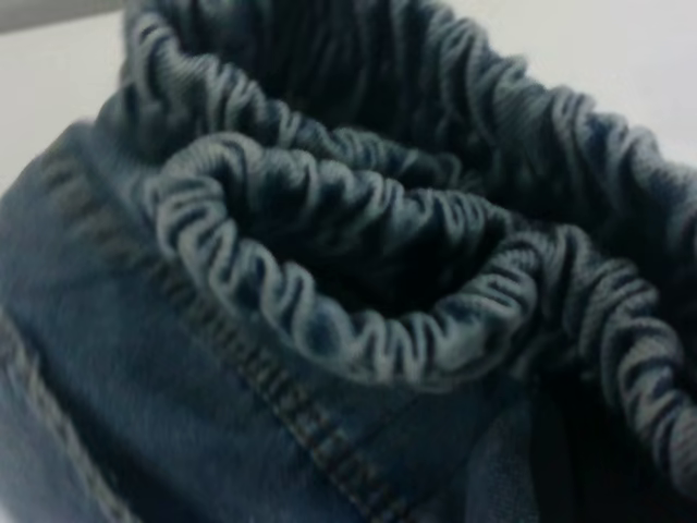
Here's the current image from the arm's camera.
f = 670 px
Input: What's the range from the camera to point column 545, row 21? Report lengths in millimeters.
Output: 453 mm
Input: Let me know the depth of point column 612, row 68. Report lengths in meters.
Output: 0.448 m
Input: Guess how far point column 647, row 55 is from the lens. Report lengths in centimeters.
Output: 46.4 cm
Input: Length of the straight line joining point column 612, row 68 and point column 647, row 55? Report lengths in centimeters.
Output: 3.7 cm
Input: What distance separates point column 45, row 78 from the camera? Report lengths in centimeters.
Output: 31.9 cm
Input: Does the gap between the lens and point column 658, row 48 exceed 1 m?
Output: No
